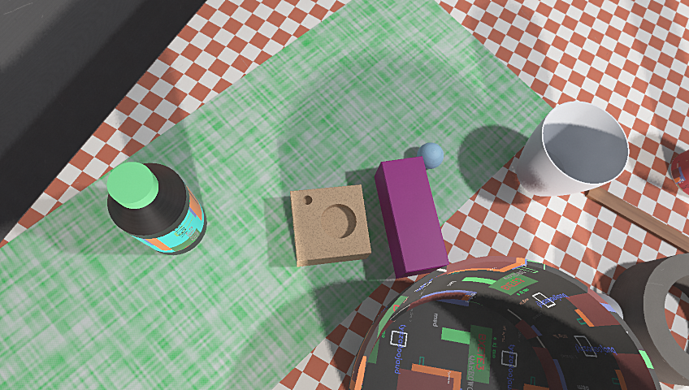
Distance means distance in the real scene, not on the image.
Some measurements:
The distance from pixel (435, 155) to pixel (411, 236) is 9 centimeters.
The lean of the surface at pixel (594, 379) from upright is 8°.
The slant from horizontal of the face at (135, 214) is 56°.
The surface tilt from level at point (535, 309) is 78°.
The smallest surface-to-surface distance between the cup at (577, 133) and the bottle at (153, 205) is 30 centimeters.
